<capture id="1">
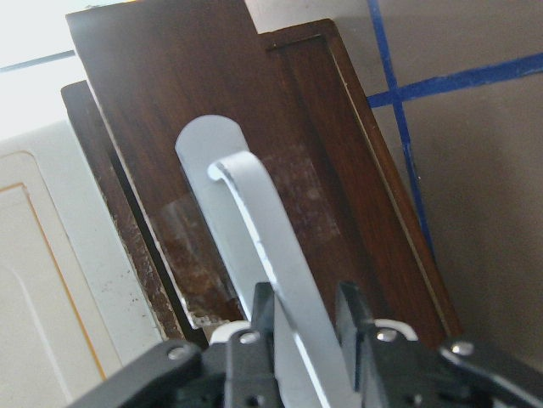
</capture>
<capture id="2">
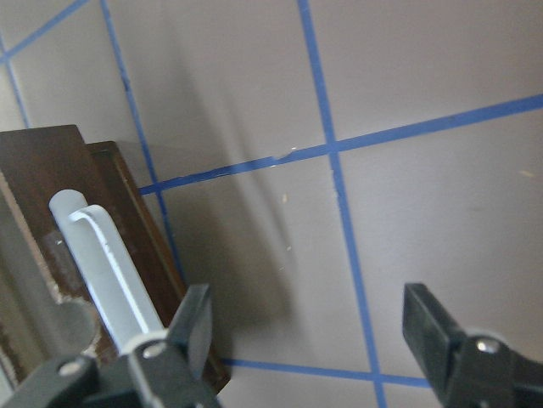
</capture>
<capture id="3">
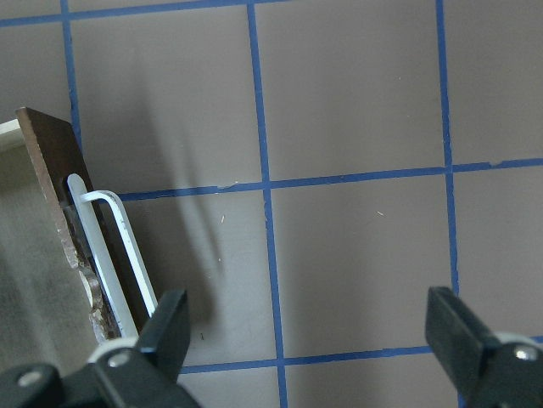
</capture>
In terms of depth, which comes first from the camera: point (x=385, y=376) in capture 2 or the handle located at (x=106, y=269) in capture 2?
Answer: The handle located at (x=106, y=269) in capture 2.
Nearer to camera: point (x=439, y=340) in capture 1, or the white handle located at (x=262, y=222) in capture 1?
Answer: The white handle located at (x=262, y=222) in capture 1.
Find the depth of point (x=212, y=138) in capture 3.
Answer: 50.5 cm.
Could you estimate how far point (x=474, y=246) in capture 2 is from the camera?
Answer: 31.6 cm.
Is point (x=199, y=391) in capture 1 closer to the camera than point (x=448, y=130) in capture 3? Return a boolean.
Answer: True
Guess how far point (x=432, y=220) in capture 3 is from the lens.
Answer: 51.2 cm.
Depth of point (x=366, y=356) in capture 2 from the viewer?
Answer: 40.0 cm.
